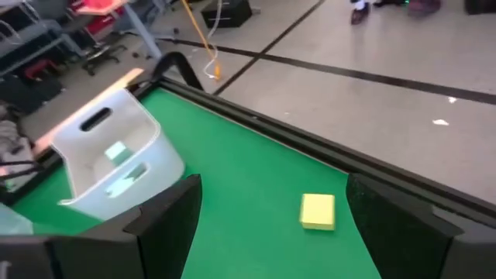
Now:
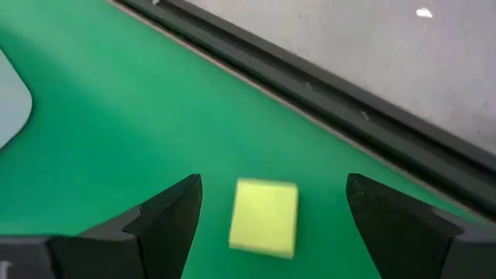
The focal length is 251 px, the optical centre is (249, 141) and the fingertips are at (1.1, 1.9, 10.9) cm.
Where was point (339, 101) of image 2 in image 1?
[361, 162]
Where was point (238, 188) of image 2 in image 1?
[304, 196]
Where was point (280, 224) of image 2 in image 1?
[326, 212]
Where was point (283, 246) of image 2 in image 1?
[328, 222]
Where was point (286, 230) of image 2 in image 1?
[329, 214]
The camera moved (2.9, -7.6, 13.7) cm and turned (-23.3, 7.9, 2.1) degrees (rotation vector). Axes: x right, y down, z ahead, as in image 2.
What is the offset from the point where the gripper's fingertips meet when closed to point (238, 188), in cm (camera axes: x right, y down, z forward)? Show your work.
Same point in image 1: (304, 196)
Lens distortion: small
With the camera's turn undone = (304, 196) rotated by (23.3, -7.9, -2.1) degrees = (268, 91)
Parallax in y = 91 - 188 = -97 px
Pixels from centre = 91 - 141 = -50 px
Depth = (focal length · move down - pixels from centre · move ahead) / parallax = (251 · (-7.6) - (-50) · 13.7) / (-97) = (-1907.6 - (-685)) / (-97) = -1222.6 / (-97) = 12.6 cm
Right of the camera = (x - centre x) · depth / focal length = (238 - 249) · 12.6 / 251 = -0.6 cm
Down from the camera = (y - centre y) · depth / focal length = (188 - 141) · 12.6 / 251 = 2.4 cm
Offset = (right, down, depth) - fingertips = (-0.6, 2.4, 12.6) - (1.1, 1.9, 10.9) = (-1.7, 0.5, 1.7) cm
Between the fingers? maybe
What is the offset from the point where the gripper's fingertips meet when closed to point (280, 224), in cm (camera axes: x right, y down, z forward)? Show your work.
Same point in image 1: (326, 212)
Lens distortion: small
With the camera's turn undone = (326, 212) rotated by (23.3, -7.9, -2.1) degrees = (288, 105)
Parallax in y = 105 - 224 = -119 px
Pixels from centre = 105 - 141 = -36 px
Depth = (focal length · move down - pixels from centre · move ahead) / parallax = (251 · (-7.6) - (-36) · 13.7) / (-119) = (-1907.6 - (-493.2)) / (-119) = -1414.4 / (-119) = 11.9 cm
Right of the camera = (x - centre x) · depth / focal length = (280 - 249) · 11.9 / 251 = 1.5 cm
Down from the camera = (y - centre y) · depth / focal length = (224 - 141) · 11.9 / 251 = 3.9 cm
Offset = (right, down, depth) - fingertips = (1.5, 3.9, 11.9) - (1.1, 1.9, 10.9) = (0.4, 2.0, 1.0) cm
Between the fingers? no
